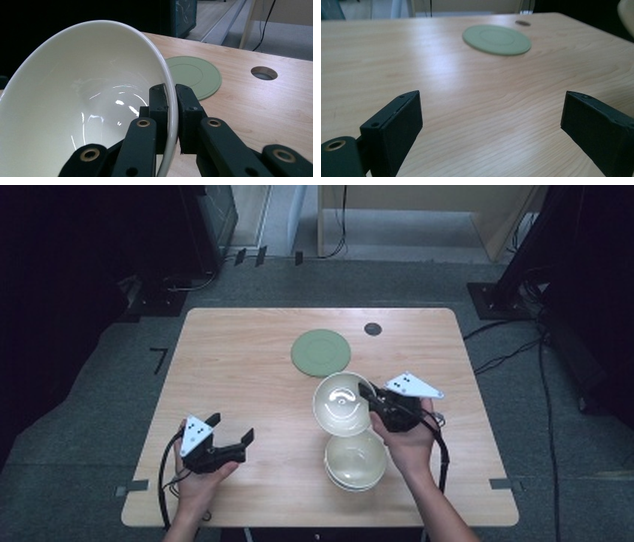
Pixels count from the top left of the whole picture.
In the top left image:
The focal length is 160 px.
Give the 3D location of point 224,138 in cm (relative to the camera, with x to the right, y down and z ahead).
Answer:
(2.6, 1.9, 6.0)

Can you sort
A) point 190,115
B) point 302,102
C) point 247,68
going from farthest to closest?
point 247,68
point 302,102
point 190,115

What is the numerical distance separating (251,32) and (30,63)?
1.841 metres

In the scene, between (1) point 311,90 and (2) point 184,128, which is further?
(1) point 311,90

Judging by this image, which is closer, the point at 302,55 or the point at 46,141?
the point at 46,141

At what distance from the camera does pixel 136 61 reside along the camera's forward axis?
156 mm

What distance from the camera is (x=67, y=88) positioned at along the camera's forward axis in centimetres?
17.6

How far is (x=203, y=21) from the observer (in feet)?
7.089

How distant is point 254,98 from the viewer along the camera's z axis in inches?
11.41

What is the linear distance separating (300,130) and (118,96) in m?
0.267

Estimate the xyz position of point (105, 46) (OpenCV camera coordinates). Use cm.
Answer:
(-5.1, -4.2, 16.2)

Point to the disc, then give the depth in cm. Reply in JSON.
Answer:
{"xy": [195, 75], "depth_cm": 34.9}

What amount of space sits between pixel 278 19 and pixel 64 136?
4.965 ft

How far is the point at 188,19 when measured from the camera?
1.799 meters

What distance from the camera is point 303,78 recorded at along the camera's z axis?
1.031ft

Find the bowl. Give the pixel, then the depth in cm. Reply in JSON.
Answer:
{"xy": [85, 99], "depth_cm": 18.2}

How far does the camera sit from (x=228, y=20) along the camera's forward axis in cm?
210.0

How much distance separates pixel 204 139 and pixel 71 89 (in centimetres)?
16.1

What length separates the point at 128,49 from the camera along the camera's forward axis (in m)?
0.149
